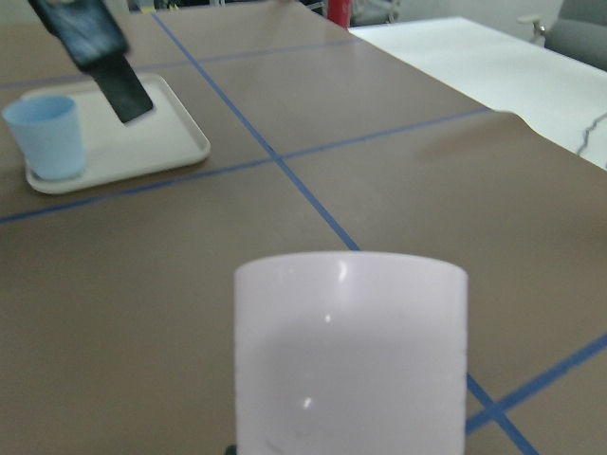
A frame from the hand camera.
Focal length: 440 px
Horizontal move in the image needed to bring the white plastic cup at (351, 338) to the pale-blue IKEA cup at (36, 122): left.
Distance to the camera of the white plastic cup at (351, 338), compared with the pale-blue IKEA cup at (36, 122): closer.
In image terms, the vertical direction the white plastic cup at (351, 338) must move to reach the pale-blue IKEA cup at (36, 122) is up.
